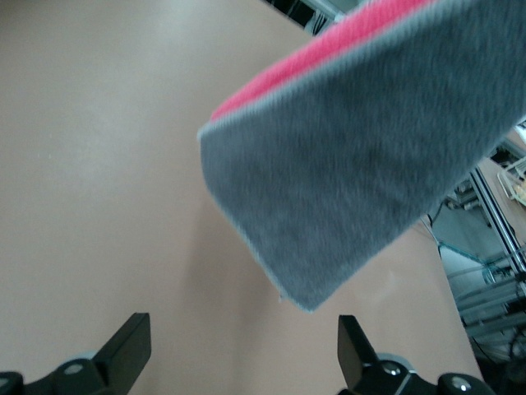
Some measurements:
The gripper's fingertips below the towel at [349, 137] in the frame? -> yes
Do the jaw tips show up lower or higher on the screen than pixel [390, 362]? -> higher
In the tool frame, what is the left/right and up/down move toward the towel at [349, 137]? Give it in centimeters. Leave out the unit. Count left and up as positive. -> [-7, 10]
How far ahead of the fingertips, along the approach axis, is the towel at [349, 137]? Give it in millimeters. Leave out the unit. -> 72
